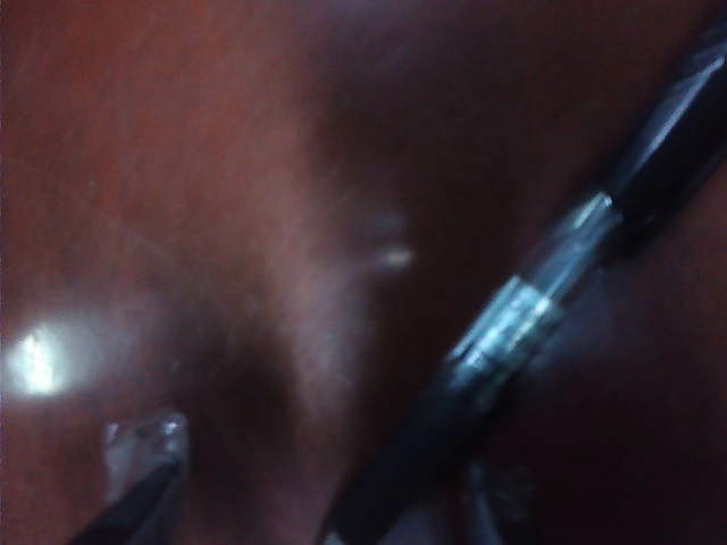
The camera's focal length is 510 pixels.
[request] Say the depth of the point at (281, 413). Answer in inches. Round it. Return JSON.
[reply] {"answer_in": 4}
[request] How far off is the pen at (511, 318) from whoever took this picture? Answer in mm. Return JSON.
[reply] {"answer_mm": 90}
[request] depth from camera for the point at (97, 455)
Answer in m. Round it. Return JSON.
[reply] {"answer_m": 0.12}
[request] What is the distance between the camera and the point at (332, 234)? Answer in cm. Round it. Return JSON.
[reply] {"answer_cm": 10}
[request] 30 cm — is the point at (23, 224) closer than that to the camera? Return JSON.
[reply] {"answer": true}
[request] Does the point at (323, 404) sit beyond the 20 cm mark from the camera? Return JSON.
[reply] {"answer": false}
